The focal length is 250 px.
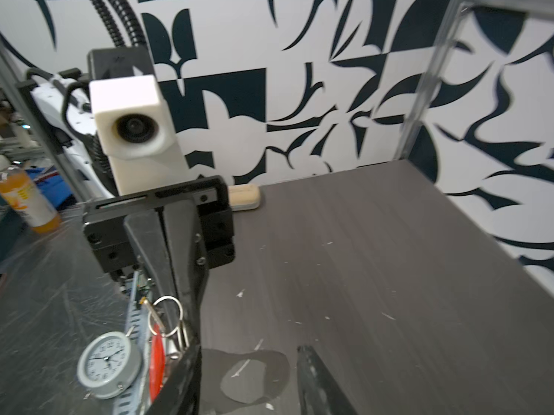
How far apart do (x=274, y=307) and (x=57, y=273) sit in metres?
0.508

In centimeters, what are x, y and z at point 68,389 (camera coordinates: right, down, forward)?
(-35.2, 29.0, 37.6)

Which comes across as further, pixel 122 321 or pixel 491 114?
pixel 491 114

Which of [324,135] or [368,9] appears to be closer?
[368,9]

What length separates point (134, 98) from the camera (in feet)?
0.362

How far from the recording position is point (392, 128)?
34.14 inches

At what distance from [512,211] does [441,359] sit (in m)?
0.393

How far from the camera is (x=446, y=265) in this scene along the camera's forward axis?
0.593 metres

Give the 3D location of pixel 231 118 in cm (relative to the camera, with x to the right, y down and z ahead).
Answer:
(-13.2, -23.0, 68.8)

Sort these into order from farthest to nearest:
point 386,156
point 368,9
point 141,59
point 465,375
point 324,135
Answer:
point 386,156 → point 324,135 → point 368,9 → point 465,375 → point 141,59

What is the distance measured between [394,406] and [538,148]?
56.4 centimetres

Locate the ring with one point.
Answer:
(167, 315)

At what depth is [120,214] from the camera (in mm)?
152

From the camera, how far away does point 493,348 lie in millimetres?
474

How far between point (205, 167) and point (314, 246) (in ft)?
1.315

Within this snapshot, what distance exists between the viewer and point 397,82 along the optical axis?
0.767m

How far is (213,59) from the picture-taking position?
586 millimetres

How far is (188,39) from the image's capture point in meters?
0.545
